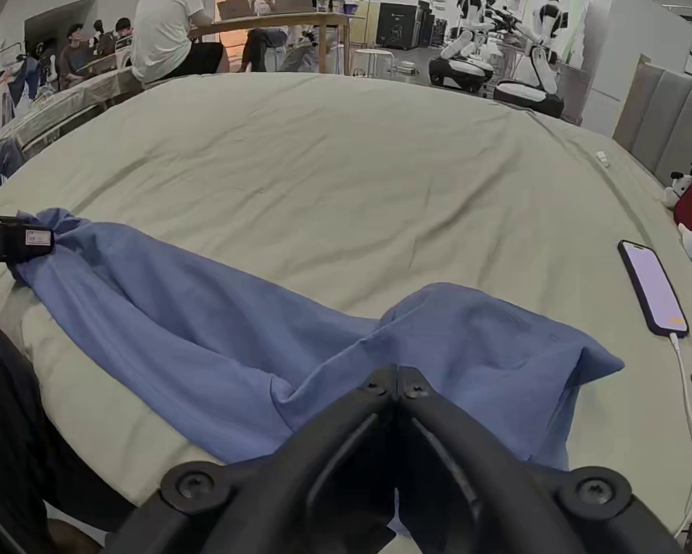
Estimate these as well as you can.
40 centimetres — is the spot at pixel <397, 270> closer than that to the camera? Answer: Yes.
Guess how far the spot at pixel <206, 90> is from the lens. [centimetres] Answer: About 77.0 centimetres.
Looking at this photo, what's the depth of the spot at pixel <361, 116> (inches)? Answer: About 21.5 inches.
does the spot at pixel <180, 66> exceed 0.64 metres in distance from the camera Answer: Yes.
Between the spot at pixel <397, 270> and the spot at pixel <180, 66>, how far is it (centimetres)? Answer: About 190.6 centimetres.
